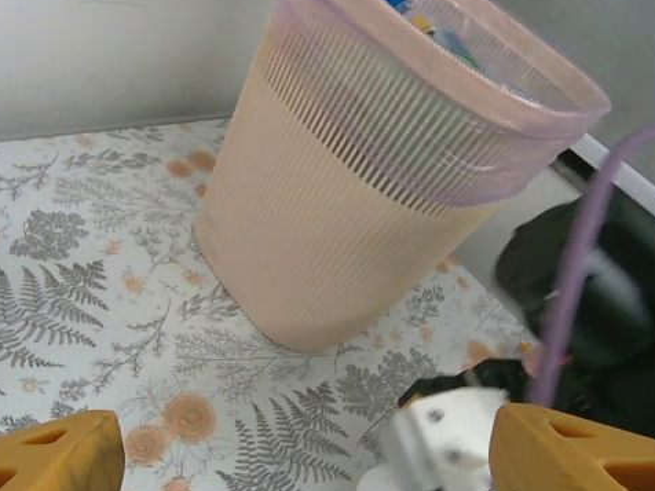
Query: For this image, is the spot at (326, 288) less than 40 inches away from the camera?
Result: yes
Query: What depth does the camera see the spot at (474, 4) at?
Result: 524 millimeters
